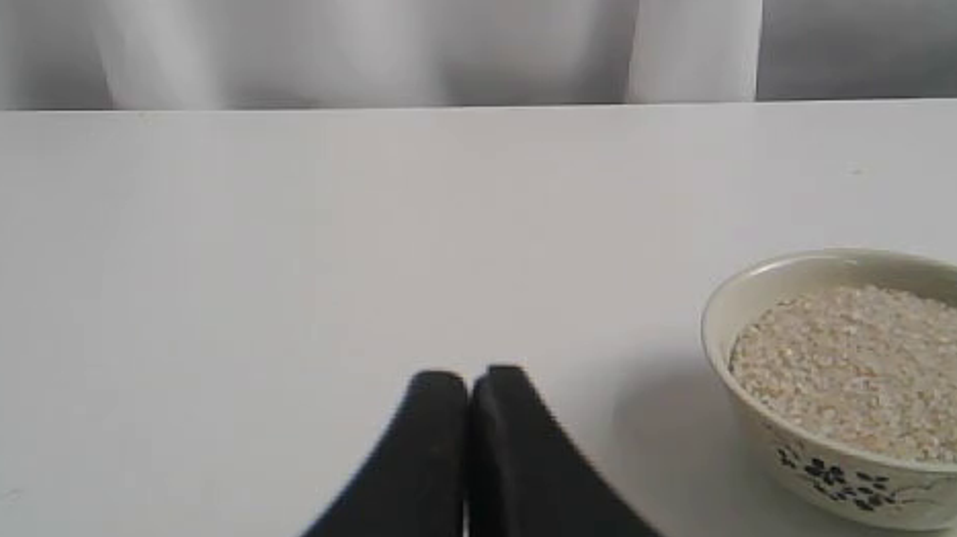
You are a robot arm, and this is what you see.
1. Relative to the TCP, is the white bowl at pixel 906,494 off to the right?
Yes
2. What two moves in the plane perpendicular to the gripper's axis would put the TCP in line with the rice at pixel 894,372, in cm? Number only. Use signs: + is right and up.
[15.1, -10.5]
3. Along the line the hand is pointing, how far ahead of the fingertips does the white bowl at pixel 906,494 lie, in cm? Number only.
15.2
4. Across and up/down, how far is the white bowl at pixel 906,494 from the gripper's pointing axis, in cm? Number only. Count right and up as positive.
[13.1, -11.2]
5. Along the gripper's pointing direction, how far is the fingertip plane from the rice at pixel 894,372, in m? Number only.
0.213
